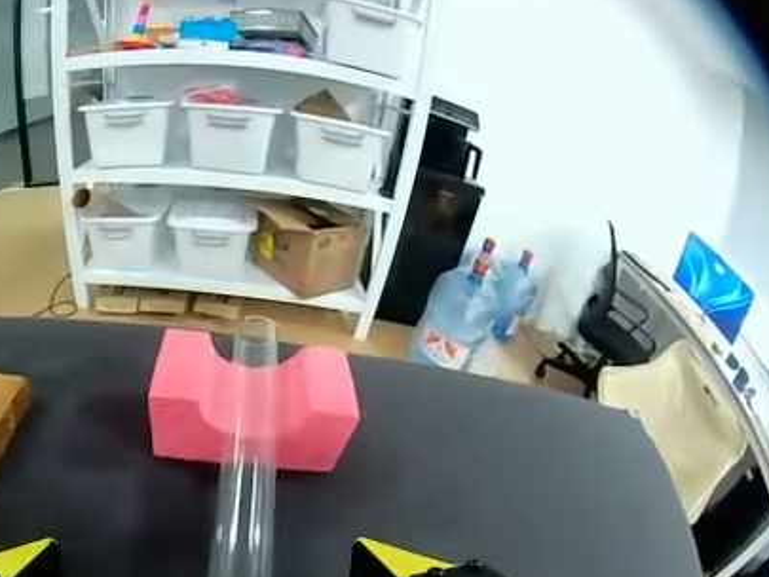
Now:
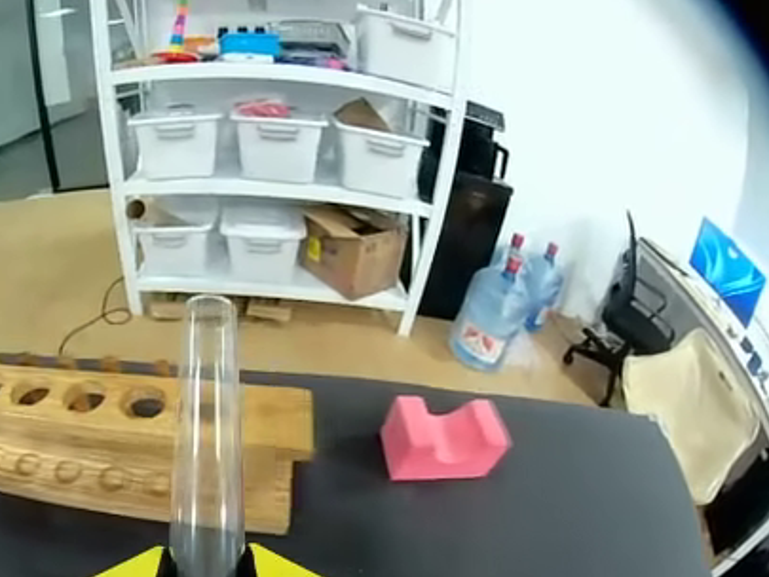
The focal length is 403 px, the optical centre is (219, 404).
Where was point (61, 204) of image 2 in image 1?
[31, 198]
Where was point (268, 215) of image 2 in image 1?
[220, 208]
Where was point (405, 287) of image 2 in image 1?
[363, 288]
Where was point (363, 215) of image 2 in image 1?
[320, 210]
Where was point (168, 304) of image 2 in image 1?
[114, 298]
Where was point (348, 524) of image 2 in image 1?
[59, 508]
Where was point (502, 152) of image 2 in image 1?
[475, 152]
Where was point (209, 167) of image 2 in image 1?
[159, 156]
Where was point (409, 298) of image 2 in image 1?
[367, 300]
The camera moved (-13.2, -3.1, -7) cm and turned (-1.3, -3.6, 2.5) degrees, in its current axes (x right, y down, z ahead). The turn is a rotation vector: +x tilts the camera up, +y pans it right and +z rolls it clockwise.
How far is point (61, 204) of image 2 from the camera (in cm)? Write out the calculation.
Same point in image 1: (31, 198)
Lens distortion: too large to triangulate
Depth by eye: about 268.8 cm
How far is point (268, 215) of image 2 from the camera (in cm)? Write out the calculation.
Same point in image 1: (220, 208)
Lens distortion: too large to triangulate
Depth by eye: about 138.9 cm
